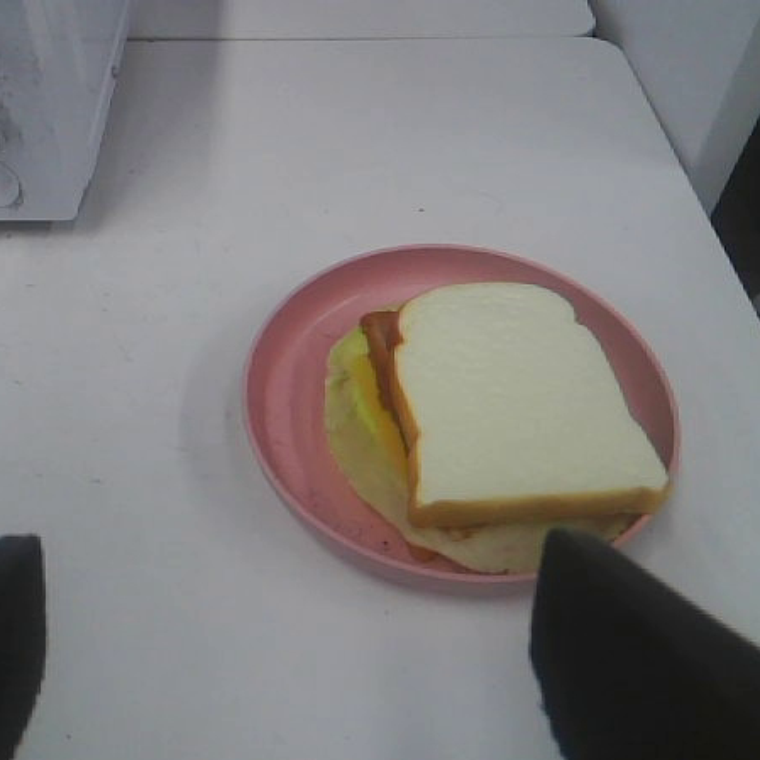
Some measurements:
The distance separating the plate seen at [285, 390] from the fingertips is thirty-two centimetres.
